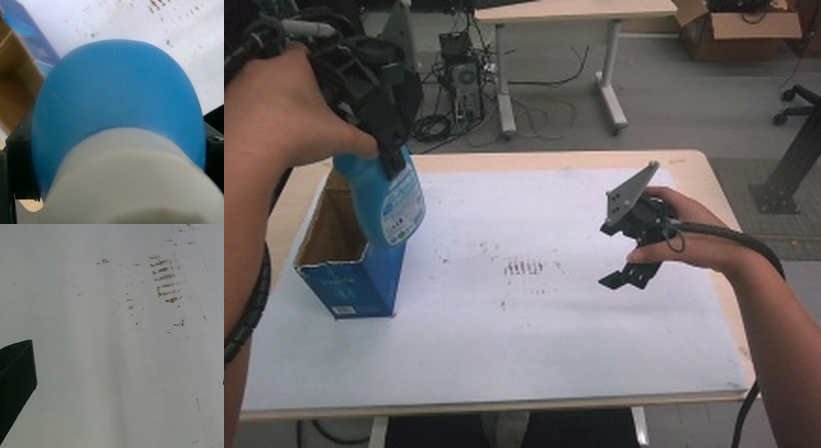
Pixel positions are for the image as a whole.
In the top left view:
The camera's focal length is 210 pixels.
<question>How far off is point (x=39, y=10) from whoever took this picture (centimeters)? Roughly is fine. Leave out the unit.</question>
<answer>39</answer>
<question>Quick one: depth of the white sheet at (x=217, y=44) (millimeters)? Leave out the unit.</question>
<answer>410</answer>
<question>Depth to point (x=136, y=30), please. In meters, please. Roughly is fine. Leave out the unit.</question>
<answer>0.40</answer>
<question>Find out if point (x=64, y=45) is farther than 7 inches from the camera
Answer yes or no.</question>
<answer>yes</answer>
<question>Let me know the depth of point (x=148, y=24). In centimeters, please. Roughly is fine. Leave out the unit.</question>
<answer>40</answer>
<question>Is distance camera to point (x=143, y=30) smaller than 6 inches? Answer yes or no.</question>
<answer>no</answer>
